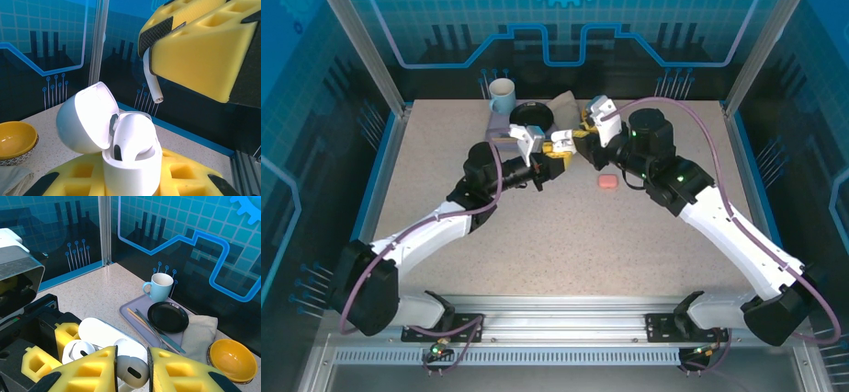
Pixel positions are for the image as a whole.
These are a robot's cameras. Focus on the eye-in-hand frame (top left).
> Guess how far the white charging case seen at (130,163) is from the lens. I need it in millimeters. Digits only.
48
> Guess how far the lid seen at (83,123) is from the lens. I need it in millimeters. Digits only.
45
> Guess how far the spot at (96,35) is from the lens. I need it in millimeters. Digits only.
737
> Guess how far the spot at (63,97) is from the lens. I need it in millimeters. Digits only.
715
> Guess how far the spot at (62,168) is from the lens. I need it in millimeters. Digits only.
64
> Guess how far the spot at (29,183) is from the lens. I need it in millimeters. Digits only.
348
